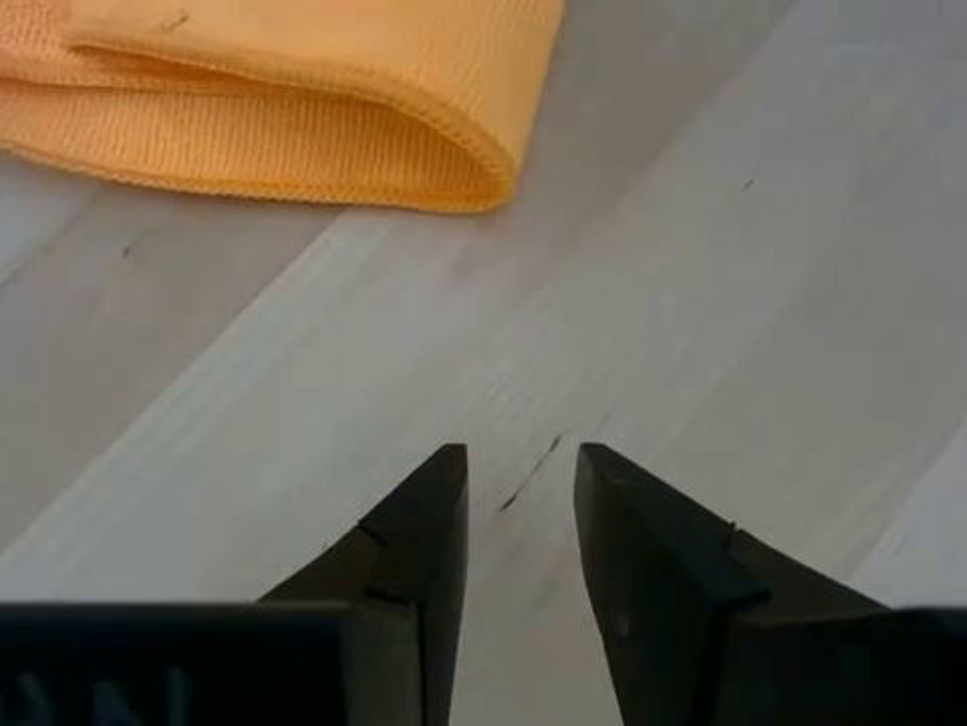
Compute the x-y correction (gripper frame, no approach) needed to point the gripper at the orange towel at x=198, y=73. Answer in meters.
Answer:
left 0.067, then up 0.068
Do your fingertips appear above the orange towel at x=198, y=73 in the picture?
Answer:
no
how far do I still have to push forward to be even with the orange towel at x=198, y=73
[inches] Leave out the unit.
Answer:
2.3
